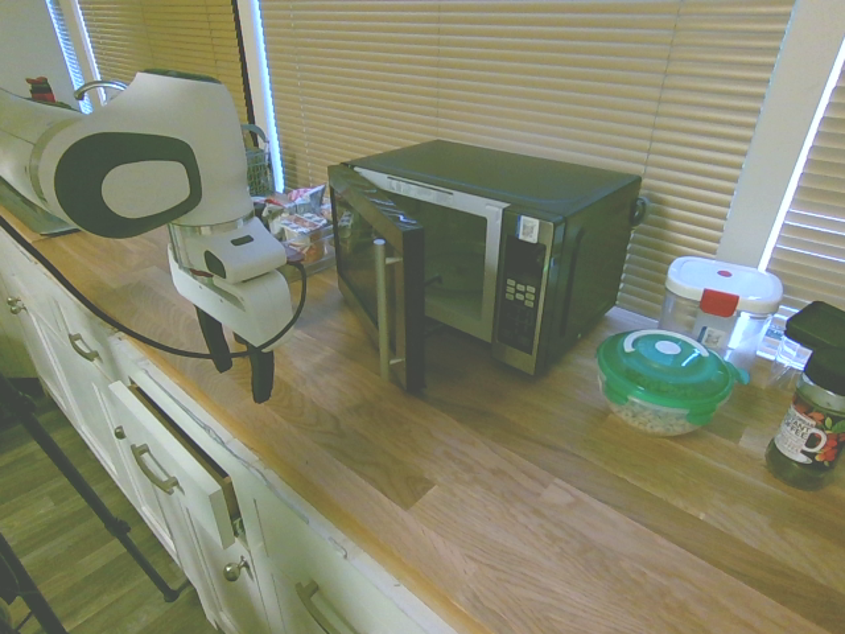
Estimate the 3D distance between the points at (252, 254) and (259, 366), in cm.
13.9
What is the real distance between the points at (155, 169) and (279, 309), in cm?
16.4
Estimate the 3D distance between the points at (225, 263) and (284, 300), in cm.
6.7
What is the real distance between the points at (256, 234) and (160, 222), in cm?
9.5
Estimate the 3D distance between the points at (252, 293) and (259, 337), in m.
0.046
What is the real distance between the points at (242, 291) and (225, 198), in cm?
9.0
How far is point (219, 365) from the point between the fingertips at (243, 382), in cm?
4.2
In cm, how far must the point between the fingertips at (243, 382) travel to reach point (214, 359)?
4.8
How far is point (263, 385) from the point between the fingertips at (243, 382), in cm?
5.7
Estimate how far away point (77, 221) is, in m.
0.411
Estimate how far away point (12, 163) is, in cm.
43.7
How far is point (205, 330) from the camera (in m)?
0.627
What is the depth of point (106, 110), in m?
0.415
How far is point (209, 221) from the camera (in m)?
0.490
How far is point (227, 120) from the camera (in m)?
0.469
